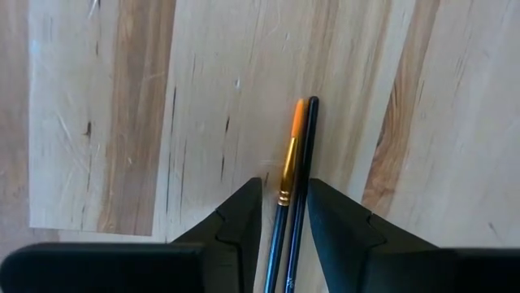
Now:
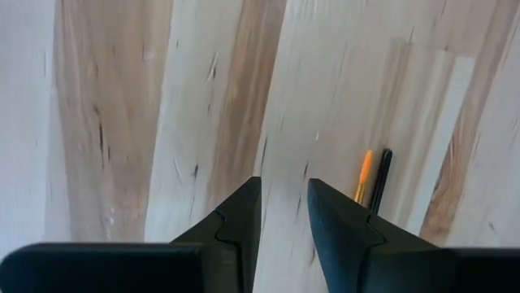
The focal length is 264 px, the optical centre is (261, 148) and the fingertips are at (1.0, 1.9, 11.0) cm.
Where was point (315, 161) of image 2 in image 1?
[238, 115]
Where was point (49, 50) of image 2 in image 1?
out of view
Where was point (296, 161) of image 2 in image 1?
[214, 115]
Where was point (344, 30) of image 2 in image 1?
out of view
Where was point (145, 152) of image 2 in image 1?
[16, 107]
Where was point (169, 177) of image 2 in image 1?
[54, 138]
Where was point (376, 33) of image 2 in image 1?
out of view
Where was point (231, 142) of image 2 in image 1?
[131, 93]
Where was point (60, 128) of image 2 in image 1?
out of view
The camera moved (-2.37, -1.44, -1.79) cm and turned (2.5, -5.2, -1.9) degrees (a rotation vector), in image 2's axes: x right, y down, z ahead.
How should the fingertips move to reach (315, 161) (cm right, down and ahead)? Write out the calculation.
Same point in image 1: (238, 115)
Lens distortion: small
Corrected for the turn = (238, 115) rotated by (-2.5, 5.2, 1.9) degrees = (263, 126)
Parallax in x = 263 - 315 = -52 px
Pixels from centre = 263 - 261 = 2 px
Depth = (focal length * move right - pixels from centre * move ahead) / parallax = (264 * (-2.37) - 2 * (-1.79)) / (-52) = (-625.68 - (-3.58)) / (-52) = -622.1 / (-52) = 12.0 cm
Right of the camera = (x - centre x) * depth / focal length = (315 - 261) * 12.0 / 264 = 2.5 cm
Down from the camera = (y - centre y) * depth / focal length = (161 - 148) * 12.0 / 264 = 0.6 cm
From the fingertips = (right, down, depth) - fingertips = (2.5, 0.6, 12.0) - (1.0, 1.9, 11.0) = (1.5, -1.3, 1.0) cm
Between the fingers? maybe
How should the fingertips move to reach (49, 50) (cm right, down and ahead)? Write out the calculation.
Same point in image 1: out of view, so can't triangulate
Depth ~ 10.3 cm
Right of the camera = (x - centre x) * depth / focal length = (49 - 261) * 10.3 / 264 = -8.3 cm
Down from the camera = (y - centre y) * depth / focal length = (50 - 148) * 10.3 / 264 = -3.8 cm
From the fingertips = (right, down, depth) - fingertips = (-8.3, -3.8, 10.3) - (1.0, 1.9, 11.0) = (-9.3, -5.7, -0.7) cm
Between the fingers? no
